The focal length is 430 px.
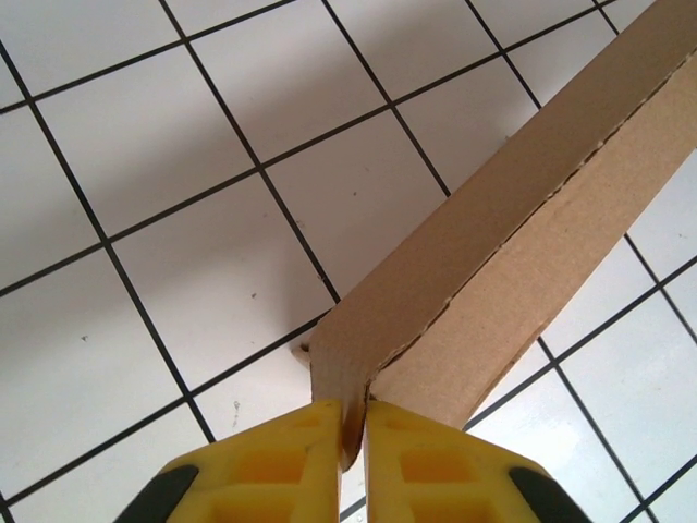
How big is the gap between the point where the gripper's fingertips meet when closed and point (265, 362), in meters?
0.16

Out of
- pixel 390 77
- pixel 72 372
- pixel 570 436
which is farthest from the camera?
pixel 390 77

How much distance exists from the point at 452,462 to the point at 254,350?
0.19 metres

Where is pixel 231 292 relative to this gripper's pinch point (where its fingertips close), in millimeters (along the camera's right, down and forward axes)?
(-69, -18, 158)

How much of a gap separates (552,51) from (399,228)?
7.47 inches

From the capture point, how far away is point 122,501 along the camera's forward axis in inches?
8.73

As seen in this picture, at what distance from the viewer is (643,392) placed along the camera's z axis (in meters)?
0.28

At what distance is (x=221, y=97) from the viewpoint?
0.901 feet

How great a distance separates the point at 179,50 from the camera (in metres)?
0.28

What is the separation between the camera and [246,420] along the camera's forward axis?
0.24 metres

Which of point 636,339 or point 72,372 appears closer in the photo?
point 72,372

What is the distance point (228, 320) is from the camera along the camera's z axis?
0.814ft

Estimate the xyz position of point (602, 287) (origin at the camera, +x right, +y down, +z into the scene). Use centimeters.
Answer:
(17.3, 1.6, 28.8)

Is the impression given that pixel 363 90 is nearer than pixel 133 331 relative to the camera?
No

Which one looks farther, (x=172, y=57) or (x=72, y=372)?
(x=172, y=57)

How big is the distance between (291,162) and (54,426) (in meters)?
0.20

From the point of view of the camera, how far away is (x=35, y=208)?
244 mm

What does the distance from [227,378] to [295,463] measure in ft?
0.60

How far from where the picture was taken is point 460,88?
0.30m

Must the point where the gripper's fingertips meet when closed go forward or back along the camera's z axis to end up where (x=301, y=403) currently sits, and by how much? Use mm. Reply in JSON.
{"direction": "forward", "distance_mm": 152}

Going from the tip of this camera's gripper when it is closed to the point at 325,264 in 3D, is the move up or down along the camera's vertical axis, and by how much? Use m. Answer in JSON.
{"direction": "up", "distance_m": 0.034}

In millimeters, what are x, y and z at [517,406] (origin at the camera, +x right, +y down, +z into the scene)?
(106, 88, 264)

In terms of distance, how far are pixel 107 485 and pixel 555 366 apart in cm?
26.8

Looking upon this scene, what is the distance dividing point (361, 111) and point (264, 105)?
0.209ft

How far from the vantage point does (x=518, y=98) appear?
309 mm

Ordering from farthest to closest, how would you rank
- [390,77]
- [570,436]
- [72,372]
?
[390,77]
[570,436]
[72,372]

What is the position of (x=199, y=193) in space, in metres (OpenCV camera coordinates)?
(-0.089, -0.043, 0.260)
